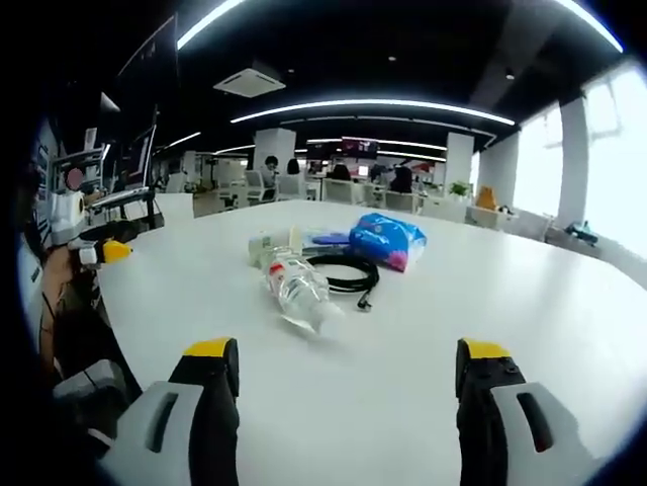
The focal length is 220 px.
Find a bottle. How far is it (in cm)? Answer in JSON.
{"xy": [299, 289], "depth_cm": 22.4}
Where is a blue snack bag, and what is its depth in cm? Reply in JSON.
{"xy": [394, 242], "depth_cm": 40.6}
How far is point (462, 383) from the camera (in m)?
0.072
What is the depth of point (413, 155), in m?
5.492
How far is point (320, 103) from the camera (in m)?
4.146
